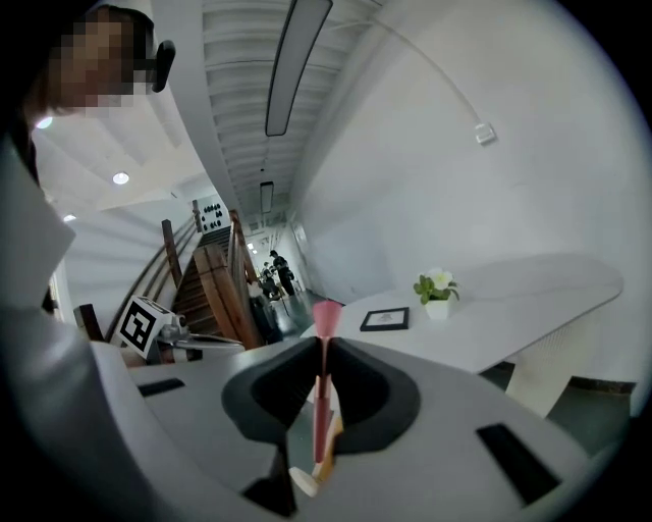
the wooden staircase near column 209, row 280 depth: 747 millimeters
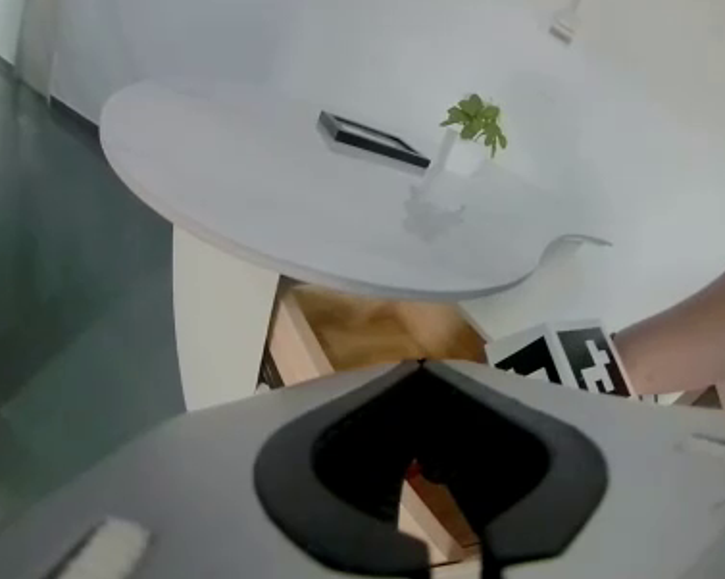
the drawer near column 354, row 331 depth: 429 millimeters
